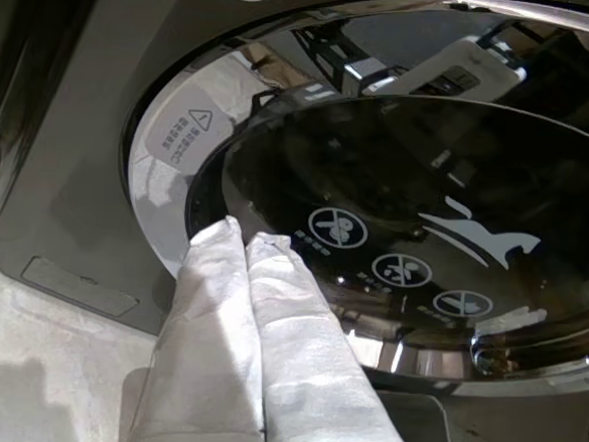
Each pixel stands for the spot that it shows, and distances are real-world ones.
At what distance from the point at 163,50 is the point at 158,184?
0.176m

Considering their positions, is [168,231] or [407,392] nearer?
[168,231]

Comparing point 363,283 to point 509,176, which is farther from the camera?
point 363,283

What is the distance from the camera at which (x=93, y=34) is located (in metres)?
0.501

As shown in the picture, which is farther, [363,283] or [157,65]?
[363,283]

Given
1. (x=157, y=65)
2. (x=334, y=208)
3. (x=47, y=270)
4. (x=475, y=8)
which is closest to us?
(x=475, y=8)

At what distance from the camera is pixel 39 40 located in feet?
1.946

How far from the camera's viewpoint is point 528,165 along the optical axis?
54.9 centimetres

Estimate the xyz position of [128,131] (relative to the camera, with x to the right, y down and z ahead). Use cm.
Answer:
(-14.6, -7.9, 57.3)

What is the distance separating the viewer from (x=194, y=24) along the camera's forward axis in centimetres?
45.0

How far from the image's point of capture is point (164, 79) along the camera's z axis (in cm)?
50.6

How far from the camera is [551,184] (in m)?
0.564

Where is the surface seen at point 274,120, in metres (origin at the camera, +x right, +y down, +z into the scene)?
(-0.018, -0.078, 0.532)

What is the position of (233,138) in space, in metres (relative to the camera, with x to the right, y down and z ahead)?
(-0.053, -0.068, 0.553)

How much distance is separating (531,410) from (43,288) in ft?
2.468

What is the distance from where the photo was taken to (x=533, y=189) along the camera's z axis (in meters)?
0.573

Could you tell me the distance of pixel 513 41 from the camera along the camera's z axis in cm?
43.0

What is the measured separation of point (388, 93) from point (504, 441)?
87.9 centimetres

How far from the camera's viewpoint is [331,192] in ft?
2.038

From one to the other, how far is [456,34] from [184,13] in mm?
171

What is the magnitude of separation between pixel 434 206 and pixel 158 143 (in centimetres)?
25.0

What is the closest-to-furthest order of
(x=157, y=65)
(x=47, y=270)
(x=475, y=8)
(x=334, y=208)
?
(x=475, y=8)
(x=157, y=65)
(x=334, y=208)
(x=47, y=270)

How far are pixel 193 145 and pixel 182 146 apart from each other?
1.0cm
